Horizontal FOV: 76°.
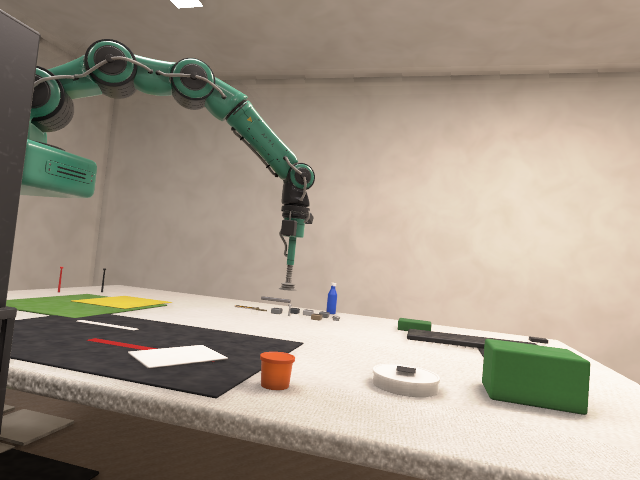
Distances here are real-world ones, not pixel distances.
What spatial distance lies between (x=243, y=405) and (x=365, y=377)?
407 mm

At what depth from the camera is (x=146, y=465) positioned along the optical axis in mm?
1921

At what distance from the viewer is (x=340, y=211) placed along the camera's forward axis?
4138 millimetres

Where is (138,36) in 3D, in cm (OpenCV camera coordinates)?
(-166.0, -186.1, 376.8)

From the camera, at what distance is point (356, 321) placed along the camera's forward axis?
2.189 metres

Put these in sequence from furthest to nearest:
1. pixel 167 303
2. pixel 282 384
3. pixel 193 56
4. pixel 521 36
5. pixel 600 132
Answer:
pixel 193 56
pixel 600 132
pixel 521 36
pixel 167 303
pixel 282 384

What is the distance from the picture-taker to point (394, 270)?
396.8 cm

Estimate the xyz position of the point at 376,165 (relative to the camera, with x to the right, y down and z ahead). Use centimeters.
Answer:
(55.9, -73.7, 407.9)

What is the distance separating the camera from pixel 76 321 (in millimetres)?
1494

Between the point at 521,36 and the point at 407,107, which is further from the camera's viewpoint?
the point at 407,107

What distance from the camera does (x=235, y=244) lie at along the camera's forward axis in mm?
4396

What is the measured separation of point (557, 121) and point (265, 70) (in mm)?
2824

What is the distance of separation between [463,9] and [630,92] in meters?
1.819

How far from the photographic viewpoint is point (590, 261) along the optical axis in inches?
140.28

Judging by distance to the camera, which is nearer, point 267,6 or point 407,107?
point 267,6

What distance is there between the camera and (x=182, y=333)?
1458 millimetres

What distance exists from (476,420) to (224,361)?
0.657 meters

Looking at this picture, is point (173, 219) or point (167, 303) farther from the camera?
point (173, 219)

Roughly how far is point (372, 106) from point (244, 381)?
11.873 feet

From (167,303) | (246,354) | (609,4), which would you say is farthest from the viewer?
(609,4)

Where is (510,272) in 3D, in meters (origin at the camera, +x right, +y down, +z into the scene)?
(1.717, 0.293, 3.714)

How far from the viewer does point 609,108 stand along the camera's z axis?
360.5 cm

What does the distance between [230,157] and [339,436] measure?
4061 mm
